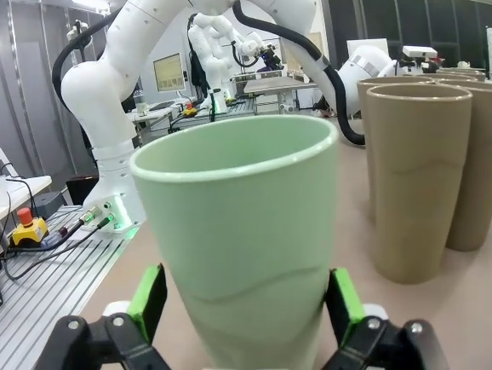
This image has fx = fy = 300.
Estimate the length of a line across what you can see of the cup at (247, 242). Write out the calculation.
Real size ≈ 6.3 cm
Endpoints: (157, 242), (332, 242)
Size in pixels = 332 - 157 = 175 px
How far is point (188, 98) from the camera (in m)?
3.213
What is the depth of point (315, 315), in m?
0.117
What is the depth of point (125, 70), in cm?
58.8
